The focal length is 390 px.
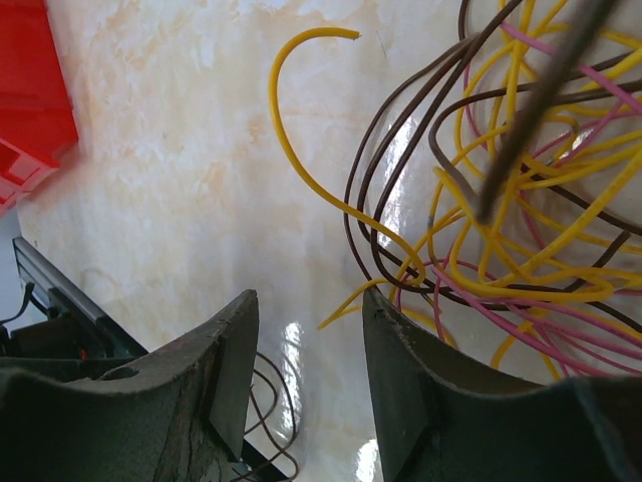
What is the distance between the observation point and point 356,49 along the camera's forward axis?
15.0 centimetres

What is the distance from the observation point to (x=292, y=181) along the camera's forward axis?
0.188 metres

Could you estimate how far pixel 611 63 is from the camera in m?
0.100

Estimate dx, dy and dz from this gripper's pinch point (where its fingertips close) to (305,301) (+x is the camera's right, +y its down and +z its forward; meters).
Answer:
(-0.004, 0.009, 0.051)

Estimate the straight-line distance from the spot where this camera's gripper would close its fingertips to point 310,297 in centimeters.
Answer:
4.8

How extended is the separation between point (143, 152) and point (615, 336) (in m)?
0.290

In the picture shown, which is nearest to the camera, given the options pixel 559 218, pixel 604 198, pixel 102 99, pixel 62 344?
pixel 604 198

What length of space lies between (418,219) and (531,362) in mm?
61

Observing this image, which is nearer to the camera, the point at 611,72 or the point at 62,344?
the point at 611,72

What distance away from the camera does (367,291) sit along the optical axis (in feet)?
0.469

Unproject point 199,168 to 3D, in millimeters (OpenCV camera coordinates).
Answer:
(-75, -47, 240)

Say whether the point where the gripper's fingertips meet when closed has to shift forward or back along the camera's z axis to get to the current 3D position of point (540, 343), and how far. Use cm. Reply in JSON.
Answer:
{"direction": "back", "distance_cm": 3.4}

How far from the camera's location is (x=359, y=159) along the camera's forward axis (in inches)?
6.28

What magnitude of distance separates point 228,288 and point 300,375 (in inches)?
2.79

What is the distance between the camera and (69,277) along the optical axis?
1.590 feet

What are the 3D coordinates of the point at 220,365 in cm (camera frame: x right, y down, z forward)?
(-2.2, 2.6, 8.5)

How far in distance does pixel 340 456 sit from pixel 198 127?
20.1 cm

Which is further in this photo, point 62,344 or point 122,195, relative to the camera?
point 62,344

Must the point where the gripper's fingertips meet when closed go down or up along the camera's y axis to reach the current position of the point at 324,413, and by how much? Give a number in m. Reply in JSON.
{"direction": "down", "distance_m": 0.069}

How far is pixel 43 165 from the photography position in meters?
0.343

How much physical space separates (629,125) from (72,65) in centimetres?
40.2

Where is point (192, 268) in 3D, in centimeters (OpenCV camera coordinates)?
(-8.9, 1.7, 27.1)

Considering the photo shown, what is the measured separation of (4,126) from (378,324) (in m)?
0.366

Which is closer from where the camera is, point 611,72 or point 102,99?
point 611,72

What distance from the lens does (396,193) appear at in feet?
0.497

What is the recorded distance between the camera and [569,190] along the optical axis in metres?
0.112

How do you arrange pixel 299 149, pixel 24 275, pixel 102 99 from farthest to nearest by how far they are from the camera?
1. pixel 24 275
2. pixel 102 99
3. pixel 299 149
